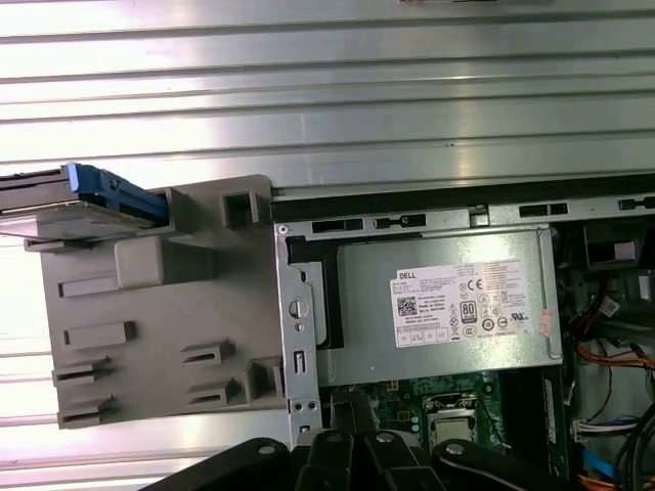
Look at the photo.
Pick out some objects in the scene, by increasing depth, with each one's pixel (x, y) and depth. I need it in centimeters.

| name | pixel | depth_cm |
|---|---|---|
| hard drive | [71, 202] | 22.5 |
| green circuit board | [400, 405] | 35.8 |

